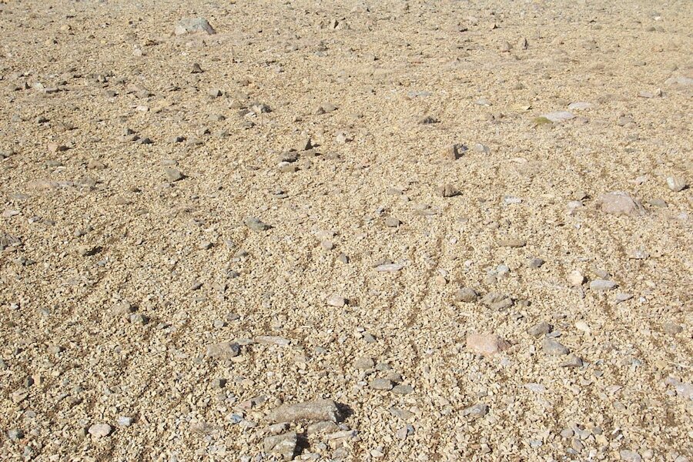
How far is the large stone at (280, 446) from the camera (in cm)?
293.4
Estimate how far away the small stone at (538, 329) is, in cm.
362.5
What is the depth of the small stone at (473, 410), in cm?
313.5
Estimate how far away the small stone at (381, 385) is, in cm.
328.1
